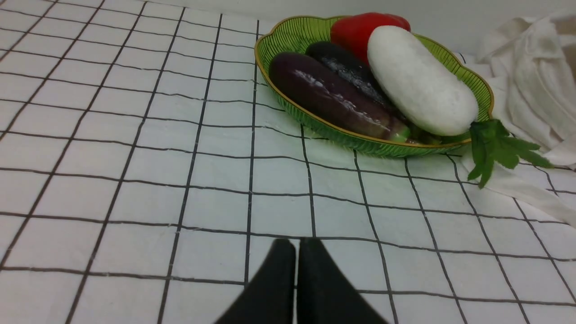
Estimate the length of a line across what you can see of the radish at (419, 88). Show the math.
Actual span ≈ 17.1 cm
Edges: (368, 43), (510, 168)
Span in pixels = sqrt((510 - 368)^2 + (168 - 43)^2) = 189 px
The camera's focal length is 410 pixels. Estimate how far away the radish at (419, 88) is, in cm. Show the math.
Depth = focal length * actual span / span in pixels = 410 * 17.1 / 189 = 37.1 cm
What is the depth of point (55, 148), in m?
0.306
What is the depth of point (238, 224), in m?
0.286
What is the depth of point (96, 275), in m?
0.238
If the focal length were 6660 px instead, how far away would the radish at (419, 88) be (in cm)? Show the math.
Depth = focal length * actual span / span in pixels = 6660 * 17.1 / 189 = 602.6 cm
